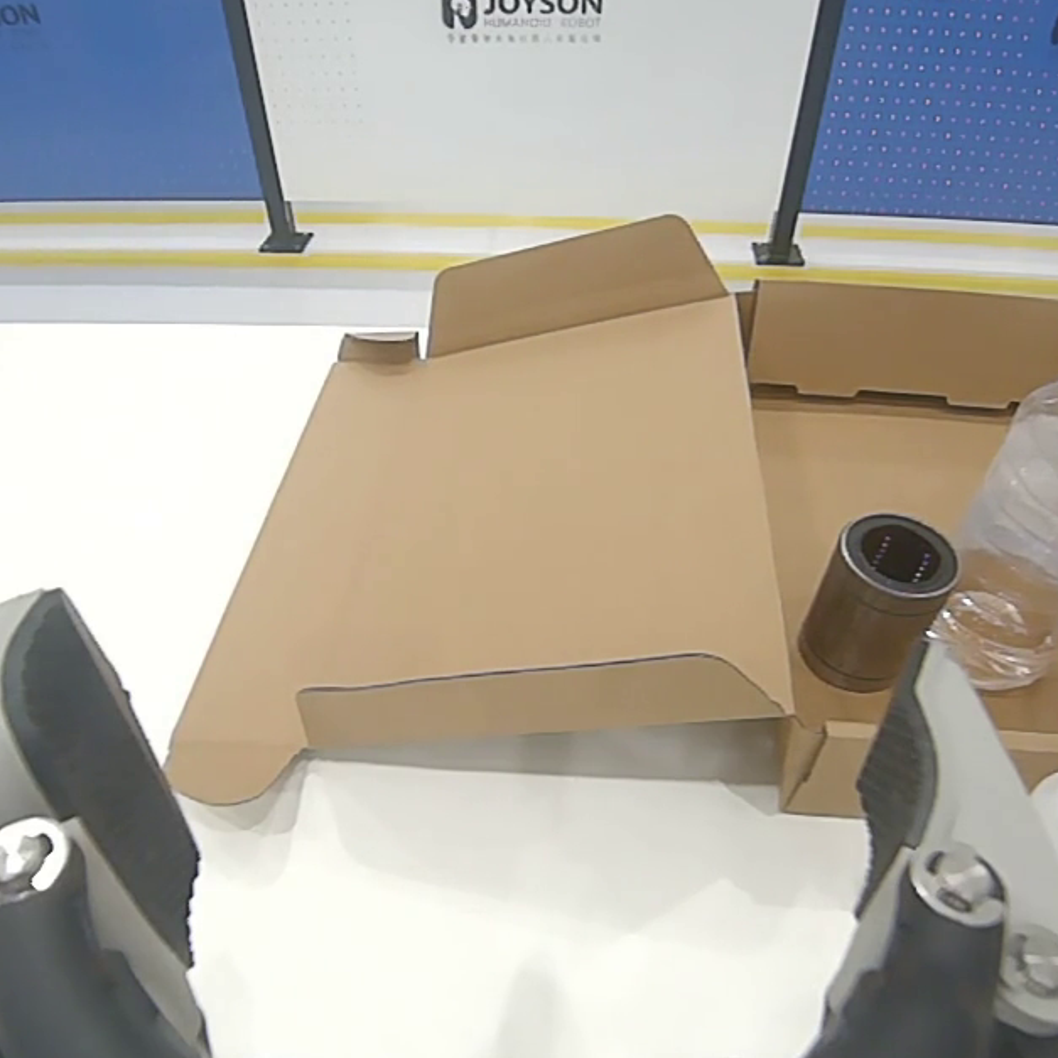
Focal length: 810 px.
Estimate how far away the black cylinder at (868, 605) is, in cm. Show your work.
True span: about 8.2 cm
Endpoints: (822, 679), (921, 523)
Span in the image = sqrt((921 - 822)^2 + (679 - 523)^2) = 185 px
Distance from the camera = focal length * true span / span in the image = 810 * 8.2 / 185 = 35.9 cm
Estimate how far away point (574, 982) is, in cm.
30.2
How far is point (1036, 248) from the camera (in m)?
2.286
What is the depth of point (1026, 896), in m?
0.083
